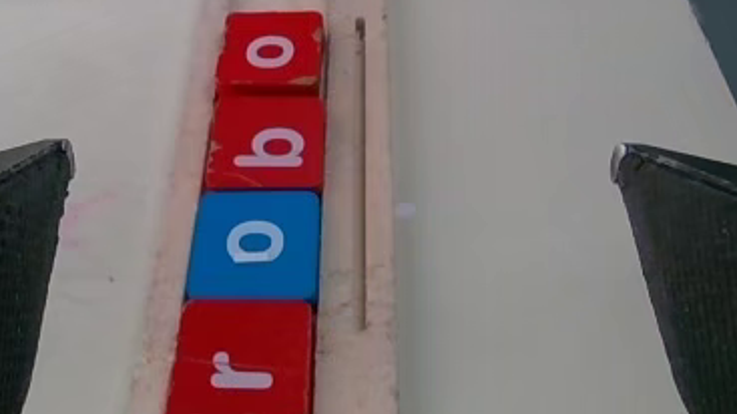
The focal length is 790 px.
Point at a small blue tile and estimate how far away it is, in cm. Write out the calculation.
Pixel: (268, 228)
Endpoints: (192, 243), (317, 247)
Size in the image = √((317 - 192)² + (247 - 243)²) = 125 px
True size ≈ 3.1 cm
Depth = focal length · true size / size in the image = 790 · 3.1 / 125 = 19.6 cm
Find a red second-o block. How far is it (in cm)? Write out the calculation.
Pixel: (268, 137)
Endpoints: (210, 142), (324, 144)
Size in the image = √((324 - 210)² + (144 - 142)²) = 114 px
True size ≈ 3.1 cm
Depth = focal length · true size / size in the image = 790 · 3.1 / 114 = 21.5 cm
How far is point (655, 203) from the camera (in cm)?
9.3
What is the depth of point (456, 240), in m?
0.196
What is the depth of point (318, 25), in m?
0.237
